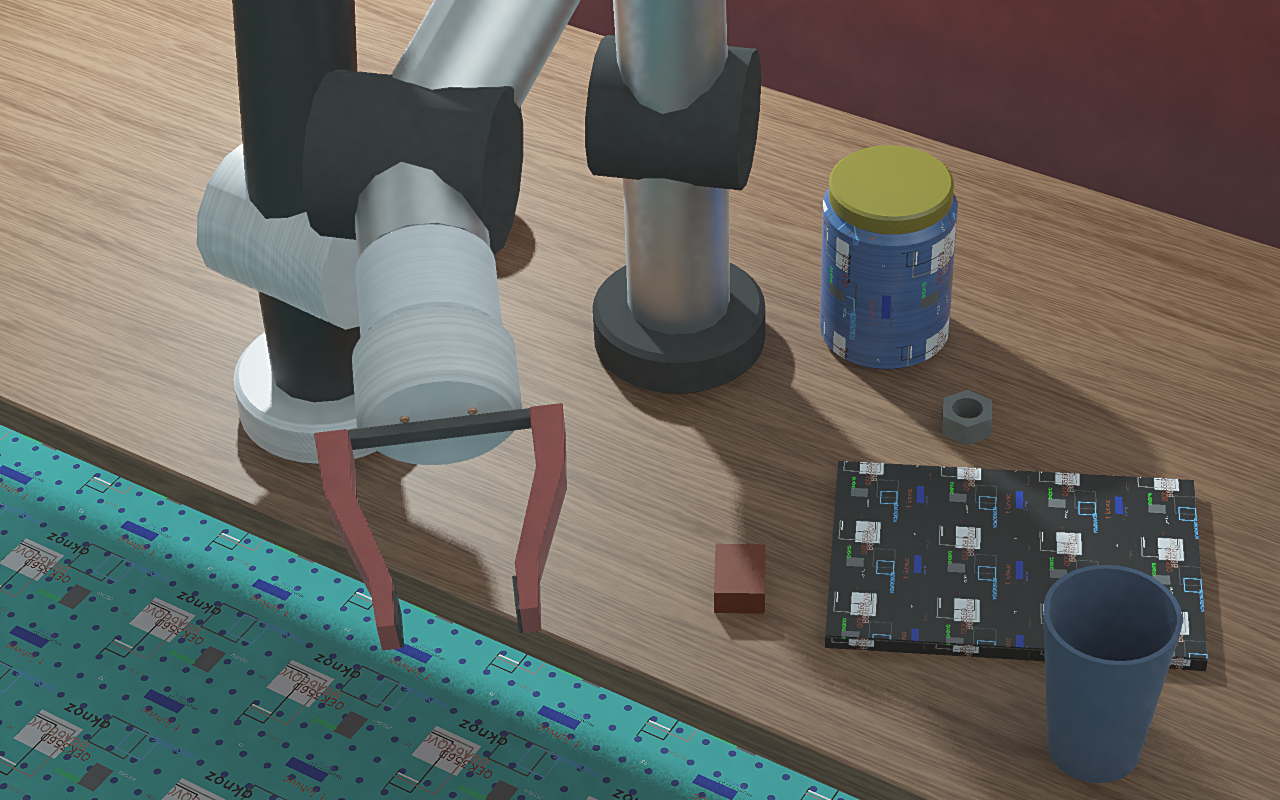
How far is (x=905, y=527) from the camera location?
1.60m

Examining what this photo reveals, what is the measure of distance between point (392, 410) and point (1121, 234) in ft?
2.48

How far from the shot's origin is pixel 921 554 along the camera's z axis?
5.190 feet

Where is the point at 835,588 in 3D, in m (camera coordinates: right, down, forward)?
(0.121, 0.116, 1.562)

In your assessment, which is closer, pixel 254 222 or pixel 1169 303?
pixel 254 222

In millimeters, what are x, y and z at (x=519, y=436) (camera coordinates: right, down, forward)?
(-80, 24, 1689)

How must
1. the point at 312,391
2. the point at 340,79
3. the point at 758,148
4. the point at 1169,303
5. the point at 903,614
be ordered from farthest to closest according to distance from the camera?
1. the point at 758,148
2. the point at 1169,303
3. the point at 312,391
4. the point at 903,614
5. the point at 340,79

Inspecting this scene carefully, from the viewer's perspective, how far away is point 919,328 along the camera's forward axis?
1.70m

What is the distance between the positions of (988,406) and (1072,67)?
1.257 ft

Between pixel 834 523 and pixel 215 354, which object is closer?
pixel 834 523

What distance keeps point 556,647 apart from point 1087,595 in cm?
33.1

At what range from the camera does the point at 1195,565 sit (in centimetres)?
156.8

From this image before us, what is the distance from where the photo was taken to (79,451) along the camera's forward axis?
5.640 ft

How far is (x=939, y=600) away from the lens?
5.092 ft

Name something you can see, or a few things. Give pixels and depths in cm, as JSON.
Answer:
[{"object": "nut", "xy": [970, 425], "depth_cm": 165.9}, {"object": "cup", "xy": [1102, 692], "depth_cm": 139.1}]

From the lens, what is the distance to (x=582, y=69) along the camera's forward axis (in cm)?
200.9

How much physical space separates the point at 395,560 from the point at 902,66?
0.67 meters

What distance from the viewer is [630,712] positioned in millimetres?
2697
